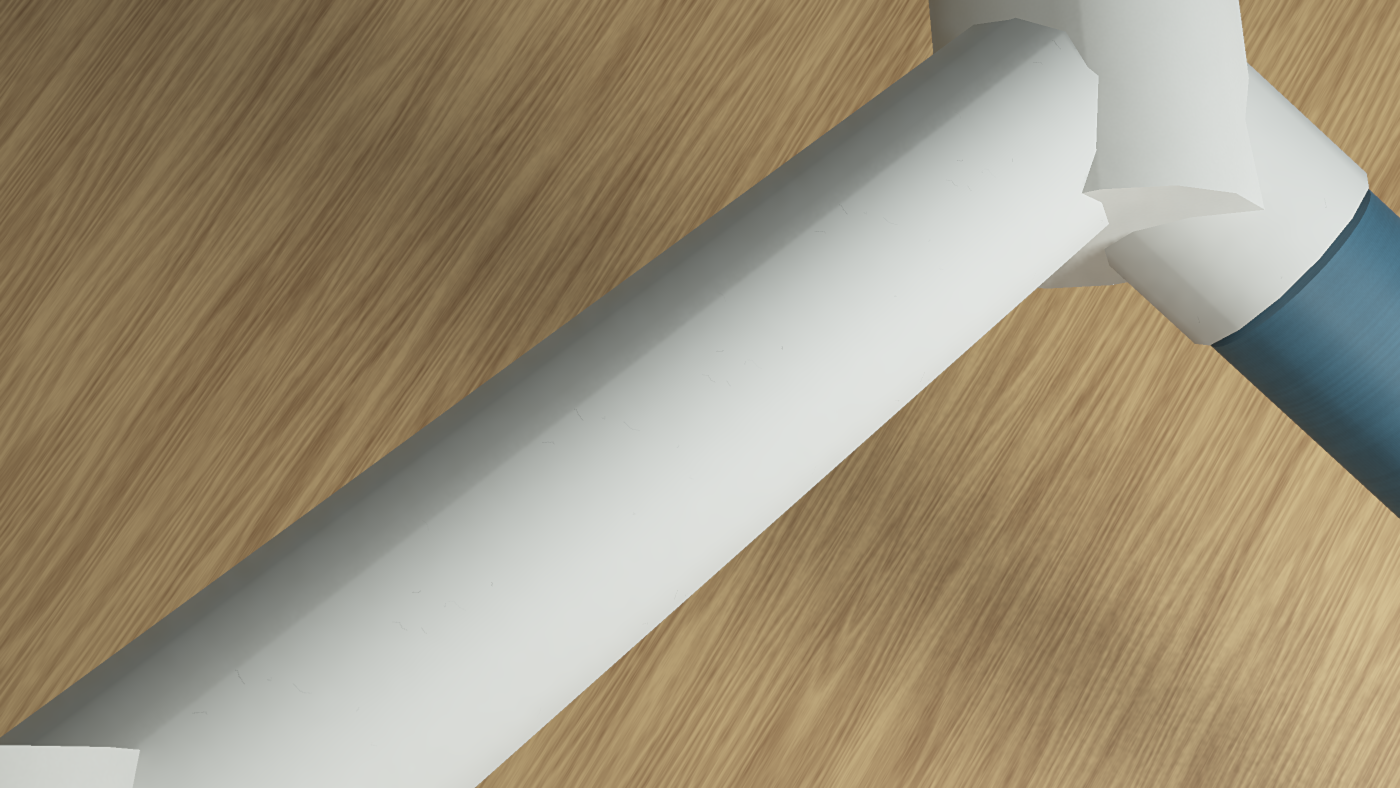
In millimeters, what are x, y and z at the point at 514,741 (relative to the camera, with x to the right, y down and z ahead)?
(-36, 67, 358)

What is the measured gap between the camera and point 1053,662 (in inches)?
29.17

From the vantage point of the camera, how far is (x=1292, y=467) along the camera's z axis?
2.492 ft

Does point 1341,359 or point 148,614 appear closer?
point 1341,359

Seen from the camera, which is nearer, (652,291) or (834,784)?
(652,291)

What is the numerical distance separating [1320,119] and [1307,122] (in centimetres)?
33.0

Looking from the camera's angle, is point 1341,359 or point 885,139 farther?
point 1341,359

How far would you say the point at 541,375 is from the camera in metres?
0.38

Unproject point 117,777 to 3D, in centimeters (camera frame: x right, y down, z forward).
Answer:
(-9.5, 6.3, 30.4)

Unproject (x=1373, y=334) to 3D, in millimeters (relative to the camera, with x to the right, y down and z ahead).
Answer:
(172, -15, 474)

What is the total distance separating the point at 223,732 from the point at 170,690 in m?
0.01

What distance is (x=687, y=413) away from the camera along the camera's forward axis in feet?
1.23

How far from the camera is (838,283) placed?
1.318ft

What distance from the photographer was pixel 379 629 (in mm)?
334

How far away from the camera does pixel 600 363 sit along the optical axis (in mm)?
378

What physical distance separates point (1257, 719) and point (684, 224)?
0.31 m

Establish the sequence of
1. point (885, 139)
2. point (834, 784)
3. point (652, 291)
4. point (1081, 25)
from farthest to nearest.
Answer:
point (834, 784)
point (1081, 25)
point (885, 139)
point (652, 291)

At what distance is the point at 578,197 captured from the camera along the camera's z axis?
2.594 feet

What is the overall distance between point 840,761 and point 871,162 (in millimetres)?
366

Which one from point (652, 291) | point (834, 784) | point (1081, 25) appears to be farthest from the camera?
point (834, 784)

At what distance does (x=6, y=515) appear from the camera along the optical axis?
75.9cm

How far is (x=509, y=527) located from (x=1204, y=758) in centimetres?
46.2

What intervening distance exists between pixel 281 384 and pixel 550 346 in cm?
40.8
